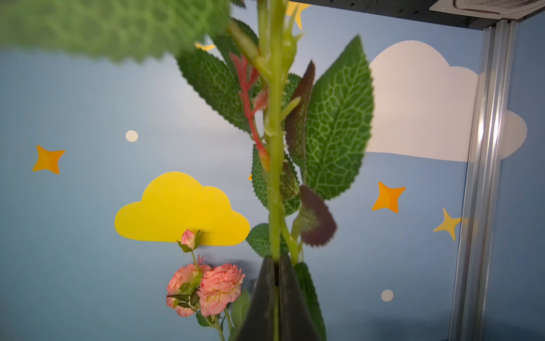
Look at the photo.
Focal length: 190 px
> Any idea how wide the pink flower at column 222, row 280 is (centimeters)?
6 cm
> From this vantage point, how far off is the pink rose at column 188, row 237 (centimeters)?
32 cm
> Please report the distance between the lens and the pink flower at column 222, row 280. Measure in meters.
0.29 m
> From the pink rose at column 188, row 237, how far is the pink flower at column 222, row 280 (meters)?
0.09 m
